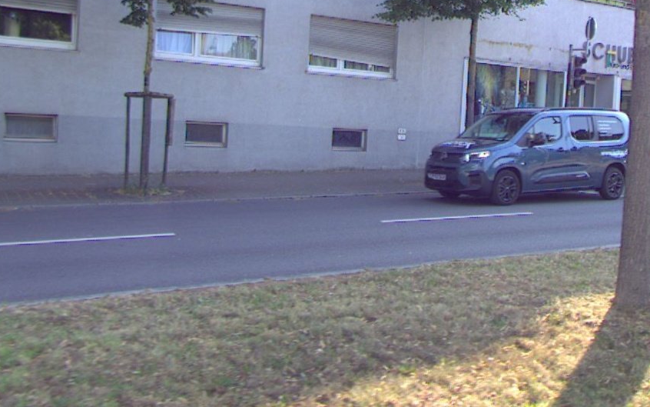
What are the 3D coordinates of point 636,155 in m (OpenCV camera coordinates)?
(2.13, -0.31, 5.02)

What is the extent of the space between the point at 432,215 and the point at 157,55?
8.01m

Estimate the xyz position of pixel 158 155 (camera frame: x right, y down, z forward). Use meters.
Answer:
(-3.57, -1.03, 16.62)

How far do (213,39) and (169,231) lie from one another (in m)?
8.51

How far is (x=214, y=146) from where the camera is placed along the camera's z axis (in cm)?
1716

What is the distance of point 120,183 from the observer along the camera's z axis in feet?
46.5

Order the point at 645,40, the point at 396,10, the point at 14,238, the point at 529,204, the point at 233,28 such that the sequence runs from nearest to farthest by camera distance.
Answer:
the point at 645,40, the point at 14,238, the point at 529,204, the point at 396,10, the point at 233,28

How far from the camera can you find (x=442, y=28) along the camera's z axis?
64.2ft

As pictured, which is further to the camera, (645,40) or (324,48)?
(324,48)

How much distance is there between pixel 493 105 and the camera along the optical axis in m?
21.5

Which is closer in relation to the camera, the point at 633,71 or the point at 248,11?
the point at 633,71

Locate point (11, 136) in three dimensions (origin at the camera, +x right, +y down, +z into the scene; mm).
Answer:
(-6103, -1293, 15285)

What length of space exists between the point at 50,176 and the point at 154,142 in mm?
2335

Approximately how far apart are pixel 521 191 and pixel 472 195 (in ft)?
3.10

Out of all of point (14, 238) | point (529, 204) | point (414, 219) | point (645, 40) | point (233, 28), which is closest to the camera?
point (645, 40)

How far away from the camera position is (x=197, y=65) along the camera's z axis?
54.8ft

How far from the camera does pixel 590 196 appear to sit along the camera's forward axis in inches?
570

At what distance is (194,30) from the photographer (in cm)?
1668

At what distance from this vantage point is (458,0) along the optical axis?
1955 cm

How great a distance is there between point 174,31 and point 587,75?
13324mm

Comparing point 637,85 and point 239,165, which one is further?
point 239,165

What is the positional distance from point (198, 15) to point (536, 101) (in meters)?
10.4

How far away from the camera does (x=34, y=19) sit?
20.5 meters
